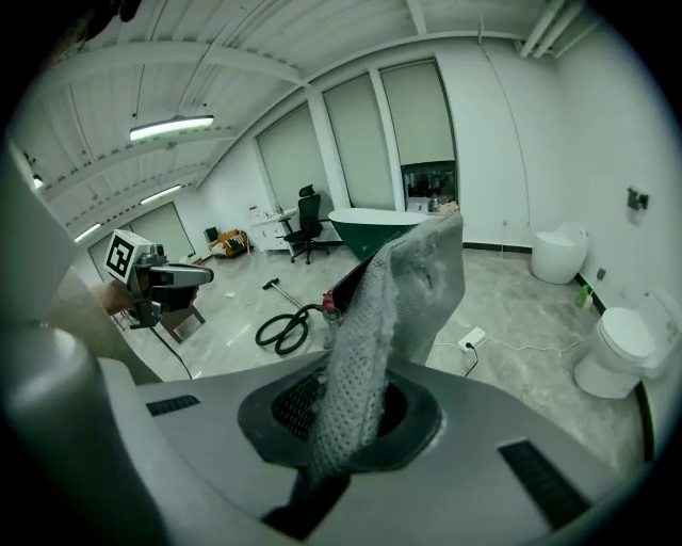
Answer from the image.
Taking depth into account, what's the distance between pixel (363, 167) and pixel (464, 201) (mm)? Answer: Roughly 1477 millimeters.
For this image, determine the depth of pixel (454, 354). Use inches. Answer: Roughly 33.0 inches.
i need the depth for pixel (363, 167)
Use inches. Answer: Roughly 85.5 inches.
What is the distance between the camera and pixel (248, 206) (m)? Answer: Roughly 3.540 meters.
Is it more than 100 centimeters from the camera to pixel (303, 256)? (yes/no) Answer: Yes.
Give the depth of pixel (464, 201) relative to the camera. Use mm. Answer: Roughly 1625 millimeters.
